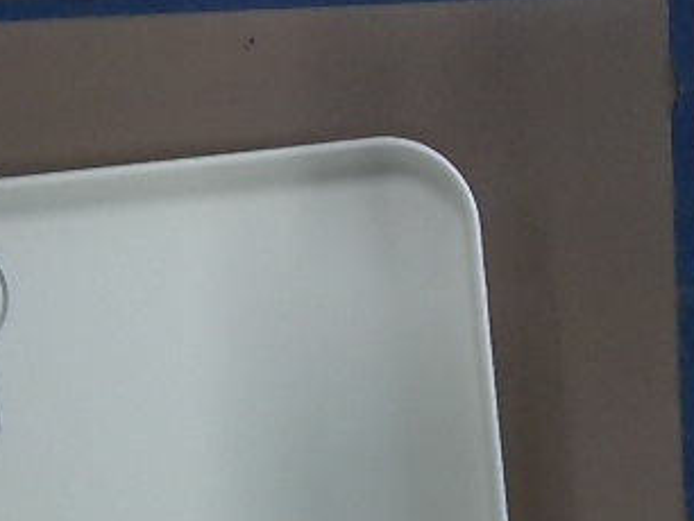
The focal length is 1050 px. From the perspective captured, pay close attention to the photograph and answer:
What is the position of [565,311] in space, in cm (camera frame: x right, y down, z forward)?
(7.7, 1.8, 36.8)

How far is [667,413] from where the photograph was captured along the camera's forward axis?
359 mm

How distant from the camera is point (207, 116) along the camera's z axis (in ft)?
1.311

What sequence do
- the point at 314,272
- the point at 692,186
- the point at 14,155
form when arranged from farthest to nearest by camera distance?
1. the point at 14,155
2. the point at 314,272
3. the point at 692,186

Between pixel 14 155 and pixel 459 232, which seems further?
pixel 14 155

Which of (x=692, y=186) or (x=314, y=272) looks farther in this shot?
(x=314, y=272)

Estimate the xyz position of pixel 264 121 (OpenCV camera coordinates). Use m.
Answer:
(-0.031, -0.053, 0.395)

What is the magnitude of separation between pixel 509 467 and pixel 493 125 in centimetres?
12.1

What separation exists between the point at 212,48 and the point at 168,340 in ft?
0.368

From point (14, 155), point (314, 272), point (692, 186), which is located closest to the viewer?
point (692, 186)

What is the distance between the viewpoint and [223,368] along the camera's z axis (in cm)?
39.0

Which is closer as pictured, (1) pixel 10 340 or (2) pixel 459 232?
(2) pixel 459 232

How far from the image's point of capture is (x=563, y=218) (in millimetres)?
370

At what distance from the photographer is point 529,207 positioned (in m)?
0.372

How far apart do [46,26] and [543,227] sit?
0.211m

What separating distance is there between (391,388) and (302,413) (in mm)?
33

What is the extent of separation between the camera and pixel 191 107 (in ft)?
1.316

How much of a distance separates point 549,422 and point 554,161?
0.092 m

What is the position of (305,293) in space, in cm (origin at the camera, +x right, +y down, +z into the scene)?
(-1.5, 1.2, 38.6)

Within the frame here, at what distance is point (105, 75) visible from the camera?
40.9 cm

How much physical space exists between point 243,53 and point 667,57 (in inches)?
6.20

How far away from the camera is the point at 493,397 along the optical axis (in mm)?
365

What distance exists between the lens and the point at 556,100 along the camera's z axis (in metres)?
0.373
